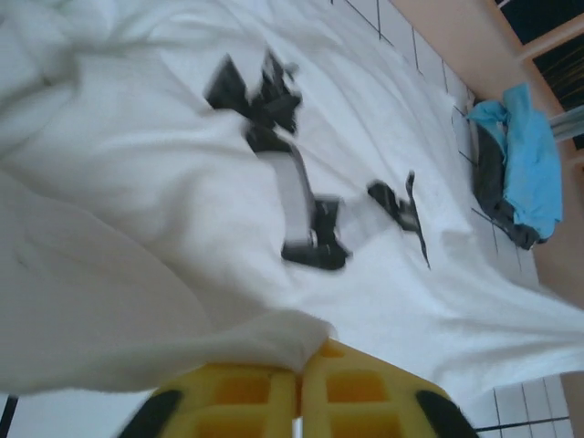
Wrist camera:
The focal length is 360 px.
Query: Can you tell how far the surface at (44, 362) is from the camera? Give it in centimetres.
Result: 14.3 centimeters
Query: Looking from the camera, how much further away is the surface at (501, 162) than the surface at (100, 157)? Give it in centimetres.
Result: 39.0 centimeters
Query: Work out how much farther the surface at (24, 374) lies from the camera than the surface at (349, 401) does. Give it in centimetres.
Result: 6.9 centimeters
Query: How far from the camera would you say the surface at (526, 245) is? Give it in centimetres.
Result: 65.3 centimeters
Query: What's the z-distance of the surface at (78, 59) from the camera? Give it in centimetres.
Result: 18.7 centimeters
